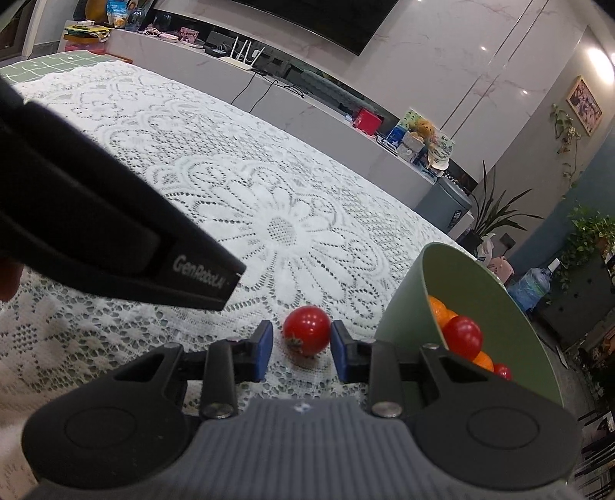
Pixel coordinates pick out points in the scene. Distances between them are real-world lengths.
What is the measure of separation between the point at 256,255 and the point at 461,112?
1.929m

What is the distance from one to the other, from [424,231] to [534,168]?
1.997 metres

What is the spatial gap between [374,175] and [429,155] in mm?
427

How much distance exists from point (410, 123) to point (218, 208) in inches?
69.34

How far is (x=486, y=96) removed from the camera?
4.560ft

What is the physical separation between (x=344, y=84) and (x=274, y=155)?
1555 millimetres

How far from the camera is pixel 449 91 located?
56.53 inches

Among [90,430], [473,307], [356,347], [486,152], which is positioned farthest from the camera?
[486,152]

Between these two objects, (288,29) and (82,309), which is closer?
(82,309)

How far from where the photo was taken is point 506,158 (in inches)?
62.92

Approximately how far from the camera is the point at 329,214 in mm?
325

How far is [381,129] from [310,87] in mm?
534

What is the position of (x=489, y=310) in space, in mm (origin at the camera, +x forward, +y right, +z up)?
(227, 175, -48)

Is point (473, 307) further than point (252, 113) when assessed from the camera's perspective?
No

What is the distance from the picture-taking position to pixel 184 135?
29.2 centimetres

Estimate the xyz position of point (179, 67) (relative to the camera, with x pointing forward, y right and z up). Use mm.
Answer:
(1338, -738, 1145)

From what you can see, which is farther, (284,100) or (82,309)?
(284,100)

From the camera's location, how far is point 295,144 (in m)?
0.446

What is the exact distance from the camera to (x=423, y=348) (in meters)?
0.088

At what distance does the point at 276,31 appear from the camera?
136.8cm

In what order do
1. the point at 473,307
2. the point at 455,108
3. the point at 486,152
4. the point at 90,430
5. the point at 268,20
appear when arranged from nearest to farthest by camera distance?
the point at 90,430 < the point at 473,307 < the point at 268,20 < the point at 455,108 < the point at 486,152

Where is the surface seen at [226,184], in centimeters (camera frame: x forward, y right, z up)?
(26.3, -7.3, 7.1)

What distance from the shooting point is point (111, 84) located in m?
0.303
